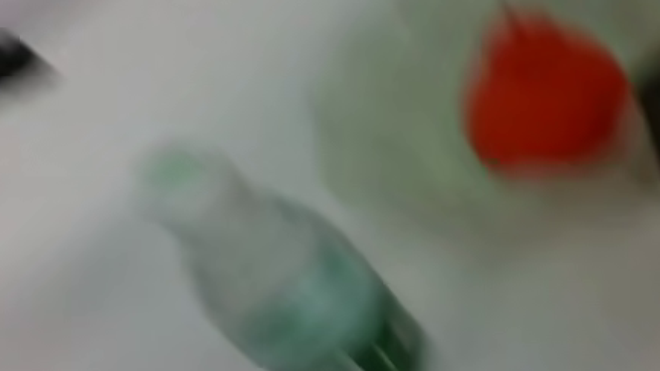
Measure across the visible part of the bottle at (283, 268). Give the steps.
Actual size ≈ 5.6 cm
Endpoints: (228, 338), (324, 218)
Apparent size = √((324 − 228)² + (338 − 218)²) = 154 px
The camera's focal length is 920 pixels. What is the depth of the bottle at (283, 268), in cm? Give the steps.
Depth = focal length × actual size / apparent size = 920 × 5.6 / 154 = 33.5 cm
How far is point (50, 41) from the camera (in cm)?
76.6
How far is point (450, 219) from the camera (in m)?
0.468
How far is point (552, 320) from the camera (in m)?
0.407
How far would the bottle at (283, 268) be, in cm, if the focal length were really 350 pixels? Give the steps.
Depth = focal length × actual size / apparent size = 350 × 5.6 / 154 = 12.7 cm
